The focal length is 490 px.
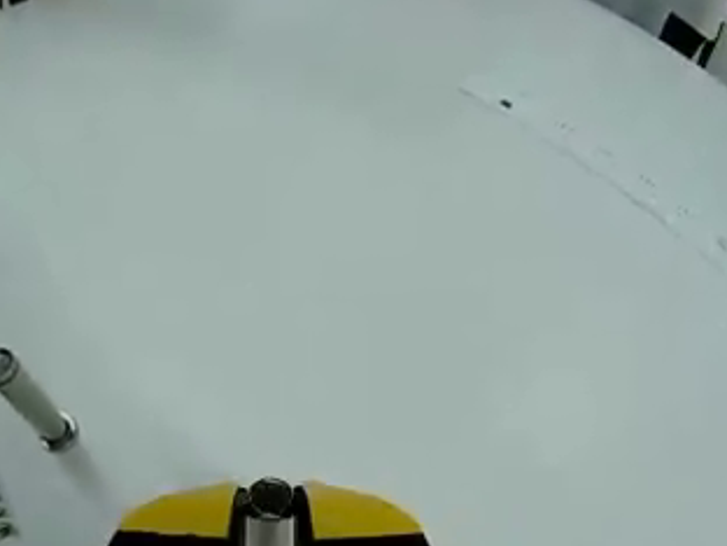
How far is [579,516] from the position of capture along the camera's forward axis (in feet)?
0.585

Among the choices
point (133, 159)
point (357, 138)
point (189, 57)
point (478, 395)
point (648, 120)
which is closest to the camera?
point (478, 395)

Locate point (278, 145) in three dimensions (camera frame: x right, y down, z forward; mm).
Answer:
(-50, -78, 292)

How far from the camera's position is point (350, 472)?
17.4 cm

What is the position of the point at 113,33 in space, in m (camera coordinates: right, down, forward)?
(-0.216, -0.221, 0.368)

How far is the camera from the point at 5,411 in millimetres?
154

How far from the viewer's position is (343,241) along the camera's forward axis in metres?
0.250

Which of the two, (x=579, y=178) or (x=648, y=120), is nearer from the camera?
(x=579, y=178)

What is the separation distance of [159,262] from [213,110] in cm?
13.6

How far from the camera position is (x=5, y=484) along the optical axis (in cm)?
13.6

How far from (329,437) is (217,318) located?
7.1cm

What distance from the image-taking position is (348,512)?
0.094 meters

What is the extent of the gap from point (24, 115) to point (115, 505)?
0.279 meters

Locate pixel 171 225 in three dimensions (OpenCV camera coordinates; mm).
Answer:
(-96, -25, 234)

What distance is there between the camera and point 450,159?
0.316 metres

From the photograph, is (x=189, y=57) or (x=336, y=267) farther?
(x=189, y=57)

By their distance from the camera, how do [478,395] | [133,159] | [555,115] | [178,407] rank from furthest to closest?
[555,115], [133,159], [478,395], [178,407]

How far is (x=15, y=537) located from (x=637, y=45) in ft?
3.042

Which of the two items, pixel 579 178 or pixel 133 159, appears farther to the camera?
pixel 579 178

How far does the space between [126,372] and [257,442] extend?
2.39 inches

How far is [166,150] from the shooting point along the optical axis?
0.891 feet

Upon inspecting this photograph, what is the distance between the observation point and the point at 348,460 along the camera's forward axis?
6.99 inches

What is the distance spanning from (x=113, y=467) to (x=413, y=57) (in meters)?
0.396
